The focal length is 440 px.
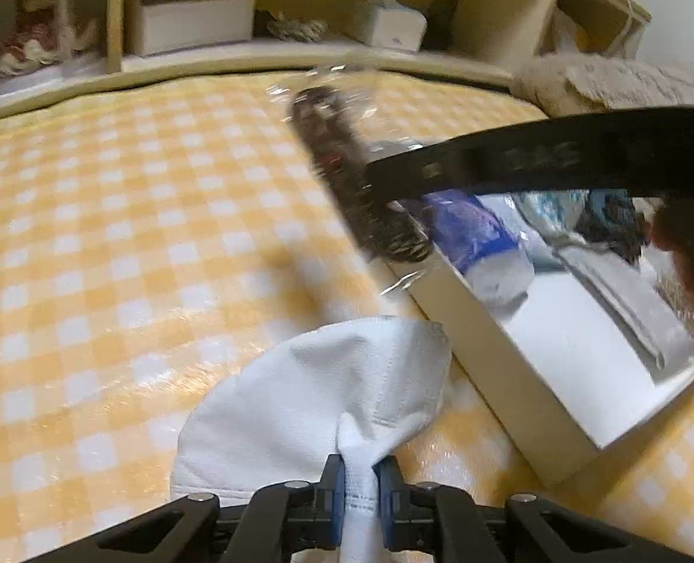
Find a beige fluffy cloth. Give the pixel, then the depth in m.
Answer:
[617,82], 0.538 m

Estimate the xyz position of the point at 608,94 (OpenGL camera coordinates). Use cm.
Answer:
(39.0, 30.9, -54.7)

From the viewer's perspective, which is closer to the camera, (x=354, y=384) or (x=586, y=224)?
(x=354, y=384)

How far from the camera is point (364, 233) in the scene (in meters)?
0.196

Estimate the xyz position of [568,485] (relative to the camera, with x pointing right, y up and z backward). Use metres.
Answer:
(0.122, -0.108, -0.199)

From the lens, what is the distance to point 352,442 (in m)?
0.131

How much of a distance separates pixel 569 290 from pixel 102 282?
0.341 meters

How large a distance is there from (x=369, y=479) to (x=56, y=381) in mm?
177

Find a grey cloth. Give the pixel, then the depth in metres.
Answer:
(617, 300), 0.305 metres

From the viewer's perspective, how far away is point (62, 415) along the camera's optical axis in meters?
0.180

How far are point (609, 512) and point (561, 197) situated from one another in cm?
26.1

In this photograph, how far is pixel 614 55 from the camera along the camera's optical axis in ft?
2.679

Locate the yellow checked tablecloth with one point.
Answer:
(70,258)

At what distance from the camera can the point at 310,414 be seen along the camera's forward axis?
14.2 centimetres

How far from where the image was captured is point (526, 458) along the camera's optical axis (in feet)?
0.691

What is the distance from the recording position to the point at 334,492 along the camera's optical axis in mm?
99

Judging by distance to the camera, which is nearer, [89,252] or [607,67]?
[89,252]

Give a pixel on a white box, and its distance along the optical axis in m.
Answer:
(511, 370), 0.210 m

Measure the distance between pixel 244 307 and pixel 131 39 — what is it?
0.526 m

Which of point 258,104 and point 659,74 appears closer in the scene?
point 258,104

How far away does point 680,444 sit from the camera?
22.9 cm

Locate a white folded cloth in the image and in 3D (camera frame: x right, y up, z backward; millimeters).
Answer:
[317,405], at (-10, -42, -143)
